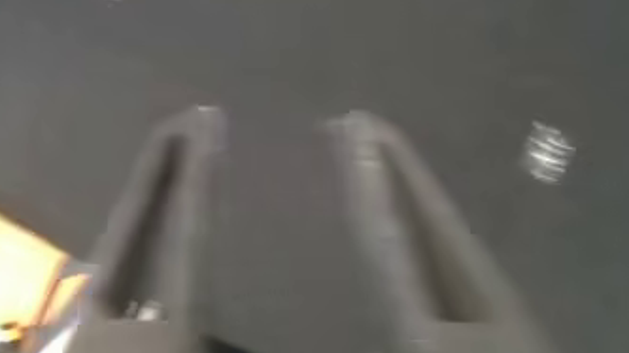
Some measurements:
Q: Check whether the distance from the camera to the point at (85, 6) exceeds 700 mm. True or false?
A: False.
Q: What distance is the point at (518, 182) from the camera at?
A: 367 mm.
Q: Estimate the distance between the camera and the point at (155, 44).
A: 421 mm.
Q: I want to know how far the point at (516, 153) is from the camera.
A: 369 mm.
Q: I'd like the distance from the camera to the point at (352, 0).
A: 394 mm.
